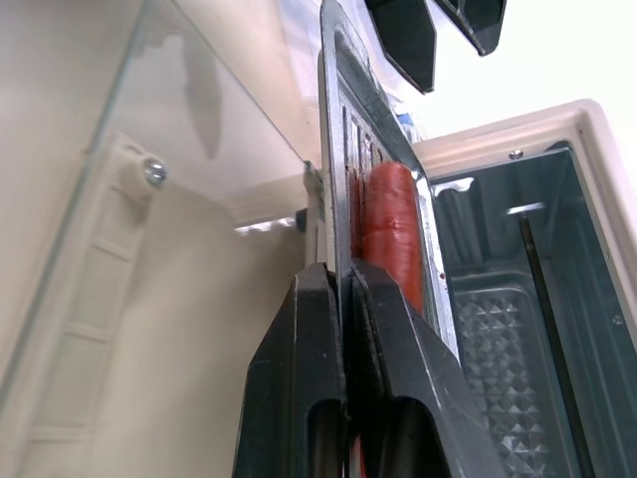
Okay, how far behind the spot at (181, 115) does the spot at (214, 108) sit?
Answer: ~30 mm
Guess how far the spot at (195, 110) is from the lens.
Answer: ~200 mm
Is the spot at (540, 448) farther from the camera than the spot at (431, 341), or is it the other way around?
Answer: the spot at (540, 448)
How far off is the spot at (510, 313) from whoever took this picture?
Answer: ~326 mm
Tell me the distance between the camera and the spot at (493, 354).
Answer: ~322 mm
